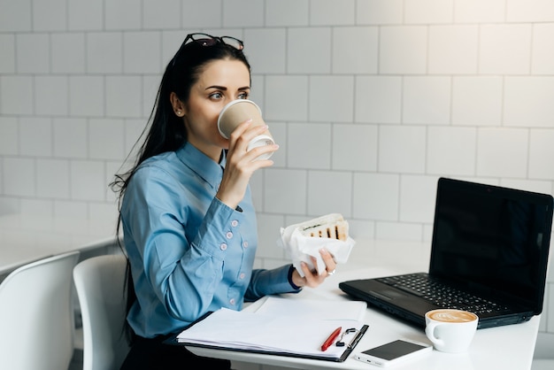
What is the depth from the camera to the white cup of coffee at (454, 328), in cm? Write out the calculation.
Opposite edges: (424, 330), (477, 330)
Physical size across the view ~ 8.9 cm
Size in pixels = 477 - 424 = 53 px
Focal length ~ 670 px
Depth = focal length * physical size / size in pixels = 670 * 8.9 / 53 = 112.5 cm
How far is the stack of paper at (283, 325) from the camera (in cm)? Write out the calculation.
Opposite edges: (195, 322), (364, 332)
Physical size across the view ~ 30.8 cm
Size in pixels = sqrt((364 - 195)**2 + (332 - 322)**2) = 169 px
Depth = focal length * physical size / size in pixels = 670 * 30.8 / 169 = 122.1 cm
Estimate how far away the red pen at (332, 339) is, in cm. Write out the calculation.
Opposite edges: (341, 327), (321, 351)
Physical size across the view ~ 5.3 cm
Size in pixels = sqrt((341 - 321)**2 + (351 - 327)**2) = 31 px
Depth = focal length * physical size / size in pixels = 670 * 5.3 / 31 = 114.5 cm
